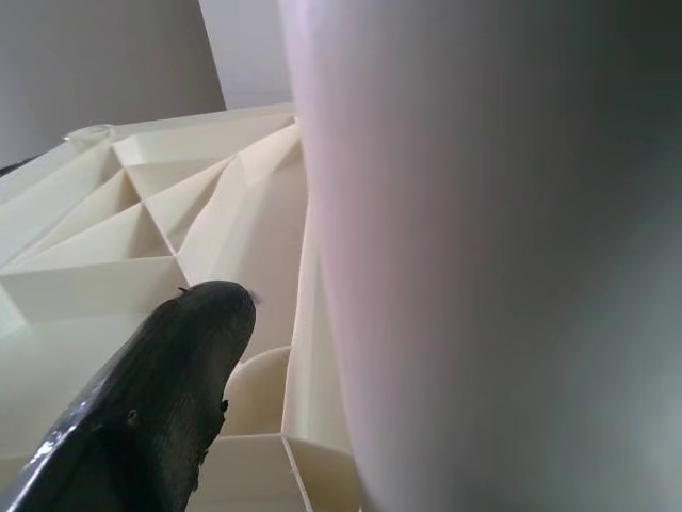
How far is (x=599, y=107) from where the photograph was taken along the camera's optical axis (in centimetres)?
7.8

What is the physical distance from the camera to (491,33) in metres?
0.085

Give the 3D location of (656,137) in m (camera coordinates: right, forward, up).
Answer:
(0.056, 0.077, 0.021)

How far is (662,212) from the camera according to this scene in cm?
7.8

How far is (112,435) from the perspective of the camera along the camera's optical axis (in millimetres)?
58

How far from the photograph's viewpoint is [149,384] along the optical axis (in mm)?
63

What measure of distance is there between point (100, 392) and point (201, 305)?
0.92 inches

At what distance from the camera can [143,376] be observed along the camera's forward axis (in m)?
0.062

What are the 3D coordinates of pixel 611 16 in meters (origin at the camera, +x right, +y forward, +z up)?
(0.047, 0.075, 0.042)

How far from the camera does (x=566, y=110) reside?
8.0cm

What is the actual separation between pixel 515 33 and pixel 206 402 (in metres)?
0.090

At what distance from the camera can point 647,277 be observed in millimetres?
80

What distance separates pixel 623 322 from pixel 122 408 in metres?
0.085

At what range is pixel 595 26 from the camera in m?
0.076

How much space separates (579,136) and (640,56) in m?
0.016

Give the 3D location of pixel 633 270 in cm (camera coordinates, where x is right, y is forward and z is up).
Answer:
(5.4, 8.0, -0.2)
